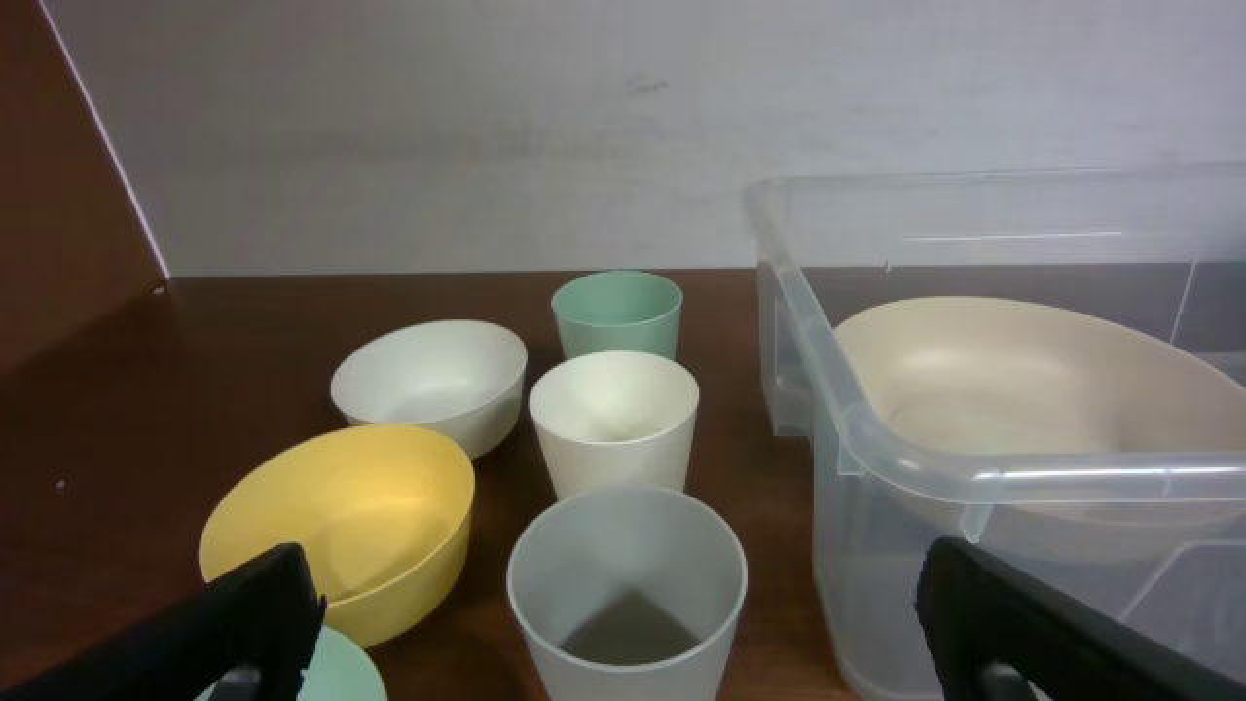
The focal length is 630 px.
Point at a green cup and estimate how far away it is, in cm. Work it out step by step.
Position in the image: (620, 304)
Opposite edges: (555, 313), (680, 315)
Apparent size = √((680 - 555)² + (315 - 313)²) = 125 px
Actual size ≈ 7.7 cm
Depth = focal length · actual size / apparent size = 630 · 7.7 / 125 = 38.8 cm
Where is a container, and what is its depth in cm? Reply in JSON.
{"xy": [1110, 244], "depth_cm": 39.4}
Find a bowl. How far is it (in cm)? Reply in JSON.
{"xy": [361, 495], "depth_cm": 34.3}
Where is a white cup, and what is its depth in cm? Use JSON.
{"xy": [612, 402], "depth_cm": 33.1}
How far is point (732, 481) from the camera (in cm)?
36.1
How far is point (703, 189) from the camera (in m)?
0.593
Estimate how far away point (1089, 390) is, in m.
0.372
